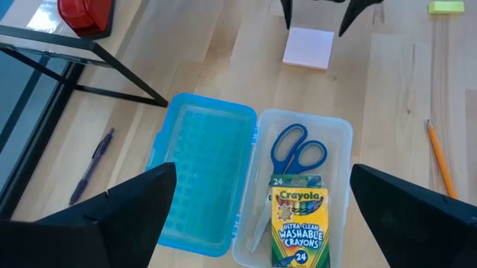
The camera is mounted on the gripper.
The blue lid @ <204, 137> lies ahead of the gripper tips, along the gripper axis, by 264 mm.
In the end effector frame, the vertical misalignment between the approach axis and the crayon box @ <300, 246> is 173 mm down.
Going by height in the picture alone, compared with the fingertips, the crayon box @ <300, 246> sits lower.
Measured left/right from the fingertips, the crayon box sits 63 mm to the right.
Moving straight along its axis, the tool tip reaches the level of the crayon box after 135 mm.
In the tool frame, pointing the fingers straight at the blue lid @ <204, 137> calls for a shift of 68 mm to the left and 77 mm down.
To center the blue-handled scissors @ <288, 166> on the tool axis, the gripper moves 60 mm to the right and 108 mm down.
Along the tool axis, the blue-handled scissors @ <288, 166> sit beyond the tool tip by 225 mm.
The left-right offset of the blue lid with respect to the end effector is 68 mm to the left.
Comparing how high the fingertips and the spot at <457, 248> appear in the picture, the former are higher.
